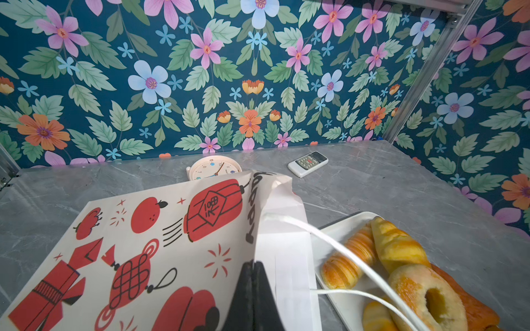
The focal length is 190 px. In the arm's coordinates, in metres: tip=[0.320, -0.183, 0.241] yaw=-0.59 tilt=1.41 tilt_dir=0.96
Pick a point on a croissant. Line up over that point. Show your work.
Croissant: pixel (341, 272)
Where the gripper would land: below the image
Offset right in the image ≈ 0.164 m
Offset up in the image ≈ 0.098 m
Image right, in the arm's axes = (cos(yaw), sin(yaw)) = (cos(-0.59), sin(-0.59)) = (0.831, -0.556)
Image up, in the arm's axes = (-sin(yaw), cos(yaw)) = (0.556, 0.831)
Move = offset right · image right + offset up · image up = 0.164 · (0.831, -0.556) + 0.098 · (0.556, 0.831) = (0.191, -0.010) m
Goal = tip + move = (0.320, -0.183) + (0.191, -0.010) = (0.511, -0.193) m
Distance to move = √(0.191² + (-0.010)²) = 0.191 m
Lined up already (within 0.02 m)? 0.191 ≥ 0.02, so no
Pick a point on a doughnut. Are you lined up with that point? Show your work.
Doughnut: pixel (424, 290)
Where the gripper would land: below the image
Offset right in the image ≈ 0.234 m
Offset up in the image ≈ 0.055 m
Image right, in the arm's axes = (cos(yaw), sin(yaw)) = (cos(-0.59), sin(-0.59)) = (0.831, -0.556)
Image up, in the arm's axes = (-sin(yaw), cos(yaw)) = (0.556, 0.831)
Move = offset right · image right + offset up · image up = 0.234 · (0.831, -0.556) + 0.055 · (0.556, 0.831) = (0.225, -0.084) m
Goal = tip + move = (0.320, -0.183) + (0.225, -0.084) = (0.545, -0.267) m
Distance to move = √(0.225² + (-0.084)²) = 0.240 m
Lined up (within 0.02 m)? 0.240 ≥ 0.02, so no
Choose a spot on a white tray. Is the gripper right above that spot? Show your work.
White tray: pixel (348, 304)
Where the gripper would land: below the image
Offset right in the image ≈ 0.177 m
Offset up in the image ≈ 0.068 m
Image right, in the arm's axes = (cos(yaw), sin(yaw)) = (cos(-0.59), sin(-0.59)) = (0.831, -0.556)
Image up, in the arm's axes = (-sin(yaw), cos(yaw)) = (0.556, 0.831)
Move = offset right · image right + offset up · image up = 0.177 · (0.831, -0.556) + 0.068 · (0.556, 0.831) = (0.185, -0.042) m
Goal = tip + move = (0.320, -0.183) + (0.185, -0.042) = (0.505, -0.225) m
Distance to move = √(0.185² + (-0.042)²) = 0.190 m
Lined up (within 0.02 m)? 0.190 ≥ 0.02, so no
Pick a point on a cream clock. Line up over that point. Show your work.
Cream clock: pixel (212, 166)
Where the gripper would land: below the image
Offset right in the image ≈ -0.079 m
Offset up in the image ≈ 0.330 m
Image right, in the arm's axes = (cos(yaw), sin(yaw)) = (cos(-0.59), sin(-0.59)) = (0.831, -0.556)
Image up, in the arm's axes = (-sin(yaw), cos(yaw)) = (0.556, 0.831)
Move = offset right · image right + offset up · image up = -0.079 · (0.831, -0.556) + 0.330 · (0.556, 0.831) = (0.118, 0.318) m
Goal = tip + move = (0.320, -0.183) + (0.118, 0.318) = (0.438, 0.135) m
Distance to move = √(0.118² + 0.318²) = 0.339 m
Lined up already (within 0.02 m)? 0.339 ≥ 0.02, so no
